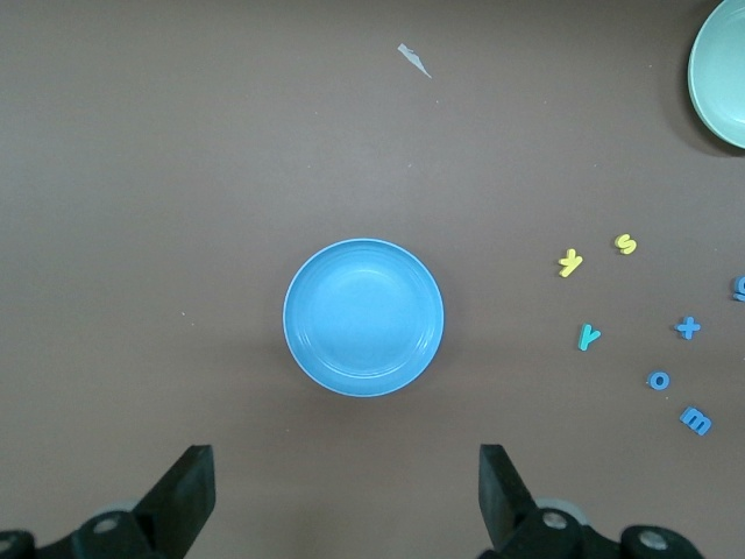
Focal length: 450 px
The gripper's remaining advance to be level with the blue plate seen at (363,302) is 41 cm.
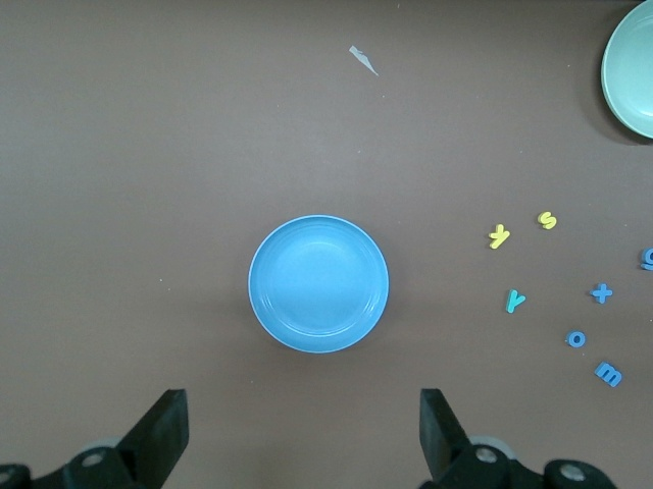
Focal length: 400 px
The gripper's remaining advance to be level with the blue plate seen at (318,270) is 41 cm.
